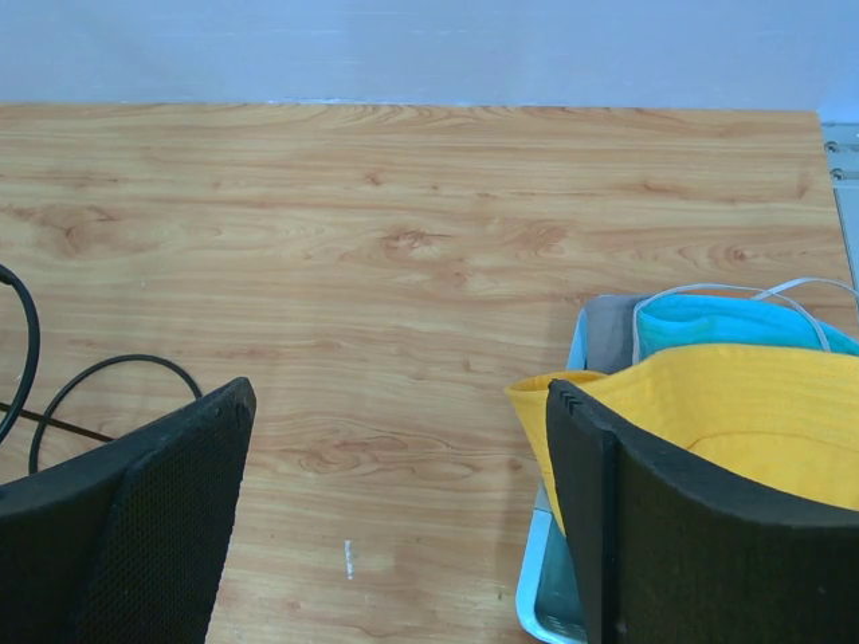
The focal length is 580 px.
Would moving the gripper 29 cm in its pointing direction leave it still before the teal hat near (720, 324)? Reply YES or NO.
NO
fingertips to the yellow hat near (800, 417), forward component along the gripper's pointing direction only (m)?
approx. 0.076 m
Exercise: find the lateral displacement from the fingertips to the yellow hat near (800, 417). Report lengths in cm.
20.6 cm right
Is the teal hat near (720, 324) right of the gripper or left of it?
right
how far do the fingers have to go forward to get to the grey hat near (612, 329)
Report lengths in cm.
approx. 13.2 cm
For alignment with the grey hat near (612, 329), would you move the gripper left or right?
right
